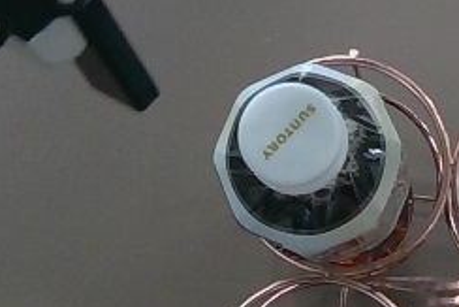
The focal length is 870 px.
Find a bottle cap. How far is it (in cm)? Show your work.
Location: (290, 129)
Edges: (292, 83), (292, 194)
Size in pixels = 194 - 83 = 111 px
Actual size ≈ 3.6 cm
Depth = focal length · actual size / size in pixels = 870 · 3.6 / 111 = 28.2 cm
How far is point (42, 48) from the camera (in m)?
0.19
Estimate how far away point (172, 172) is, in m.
0.47
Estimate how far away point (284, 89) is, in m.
0.28
